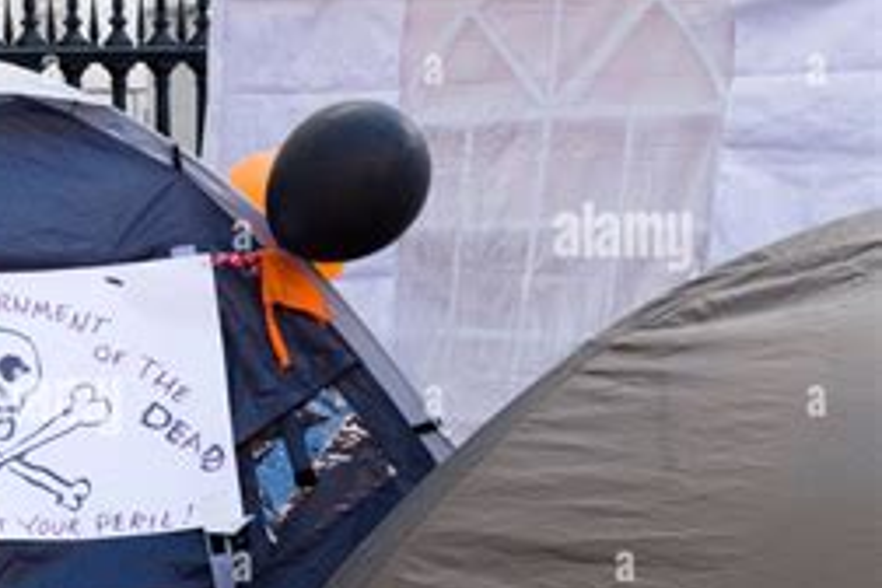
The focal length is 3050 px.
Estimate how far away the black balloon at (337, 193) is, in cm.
564.1
